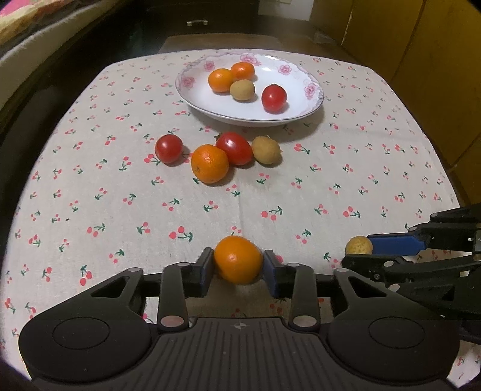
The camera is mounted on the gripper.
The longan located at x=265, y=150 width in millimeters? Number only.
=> 27
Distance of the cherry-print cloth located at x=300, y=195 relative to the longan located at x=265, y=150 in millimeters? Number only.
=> 55
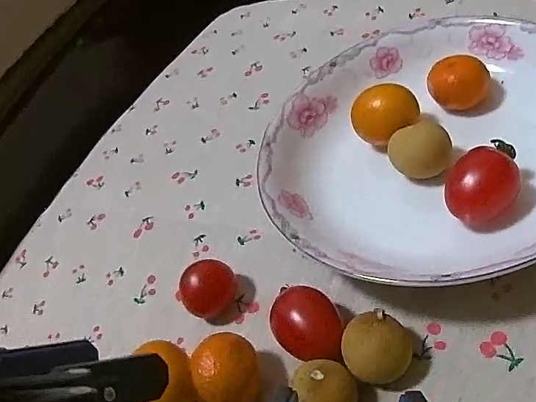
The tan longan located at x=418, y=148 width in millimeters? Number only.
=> 31
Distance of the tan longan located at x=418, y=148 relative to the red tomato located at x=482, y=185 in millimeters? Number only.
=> 42
